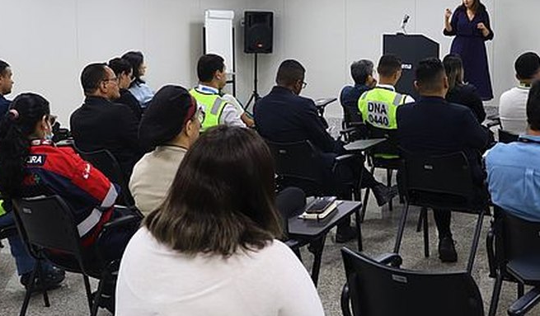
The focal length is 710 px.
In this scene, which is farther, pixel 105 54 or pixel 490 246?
pixel 105 54

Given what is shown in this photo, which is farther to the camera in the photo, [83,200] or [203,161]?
[83,200]

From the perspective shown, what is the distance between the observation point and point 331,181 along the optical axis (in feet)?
15.0

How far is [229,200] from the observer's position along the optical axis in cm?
157

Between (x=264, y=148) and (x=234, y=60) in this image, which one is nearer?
(x=264, y=148)

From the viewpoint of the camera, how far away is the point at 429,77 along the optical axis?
412cm

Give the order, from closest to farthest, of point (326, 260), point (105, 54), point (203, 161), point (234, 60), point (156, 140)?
point (203, 161)
point (156, 140)
point (326, 260)
point (105, 54)
point (234, 60)

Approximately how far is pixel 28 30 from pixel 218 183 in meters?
8.67

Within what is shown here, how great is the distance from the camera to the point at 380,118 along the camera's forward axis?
17.0 ft

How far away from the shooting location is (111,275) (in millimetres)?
3136

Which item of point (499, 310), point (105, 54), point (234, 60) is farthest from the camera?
point (234, 60)

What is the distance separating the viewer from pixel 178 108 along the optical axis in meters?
2.93

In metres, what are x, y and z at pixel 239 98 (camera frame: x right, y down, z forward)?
(-0.54, -1.06, 12.70)

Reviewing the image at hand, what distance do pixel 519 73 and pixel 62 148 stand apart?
3.36m

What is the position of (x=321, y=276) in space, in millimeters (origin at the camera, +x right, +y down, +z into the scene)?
(306, 704, 4281)

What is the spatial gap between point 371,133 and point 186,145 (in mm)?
2574

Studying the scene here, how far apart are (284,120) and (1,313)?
6.44 ft

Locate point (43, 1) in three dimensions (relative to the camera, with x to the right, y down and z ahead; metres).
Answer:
(-3.01, -2.09, 9.62)

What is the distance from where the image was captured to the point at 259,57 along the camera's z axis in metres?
12.8

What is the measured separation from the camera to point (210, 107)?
4.92 m

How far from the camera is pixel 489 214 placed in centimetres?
401

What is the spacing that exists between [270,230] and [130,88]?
490 centimetres

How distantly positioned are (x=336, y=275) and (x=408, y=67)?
6118 mm
